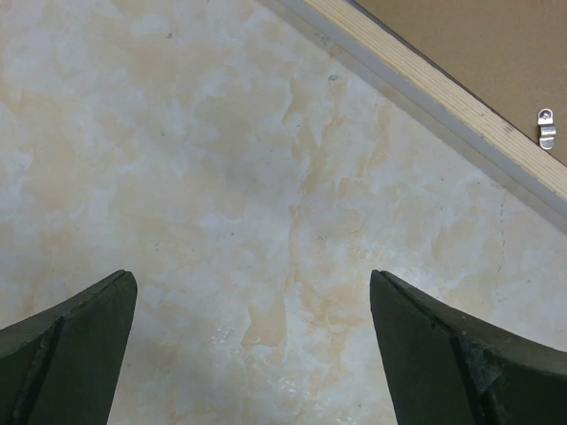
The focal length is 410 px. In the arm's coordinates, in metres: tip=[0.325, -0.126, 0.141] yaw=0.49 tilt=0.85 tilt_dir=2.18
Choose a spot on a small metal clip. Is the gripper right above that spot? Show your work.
Small metal clip: at (547, 126)
Going straight down, the gripper lands at: (278, 252)
Offset right in the picture ≈ 0.155 m
Offset up in the picture ≈ 0.075 m
Picture right, in the arm's axes = (cos(yaw), sin(yaw)) = (cos(0.49), sin(0.49)) = (0.882, 0.471)
Picture up, in the arm's axes = (-sin(yaw), cos(yaw)) = (-0.471, 0.882)
Move = offset right × picture right + offset up × picture up = 0.155 × (0.882, 0.471) + 0.075 × (-0.471, 0.882) = (0.101, 0.139) m
Goal = tip + move = (0.325, -0.126) + (0.101, 0.139) = (0.426, 0.013) m
Distance to move = √(0.101² + 0.139²) = 0.172 m
Lined up (within 0.02 m)? 0.172 ≥ 0.02, so no
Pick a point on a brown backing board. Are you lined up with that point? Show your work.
Brown backing board: at (538, 54)
Going straight down, the gripper lands at: (278, 252)
Offset right in the picture ≈ 0.149 m
Offset up in the picture ≈ 0.116 m
Picture right, in the arm's axes = (cos(yaw), sin(yaw)) = (cos(0.49), sin(0.49)) = (0.882, 0.471)
Picture up, in the arm's axes = (-sin(yaw), cos(yaw)) = (-0.471, 0.882)
Move = offset right × picture right + offset up × picture up = 0.149 × (0.882, 0.471) + 0.116 × (-0.471, 0.882) = (0.077, 0.172) m
Goal = tip + move = (0.325, -0.126) + (0.077, 0.172) = (0.402, 0.046) m
Distance to move = √(0.077² + 0.172²) = 0.188 m
Lined up (within 0.02 m)? 0.188 ≥ 0.02, so no
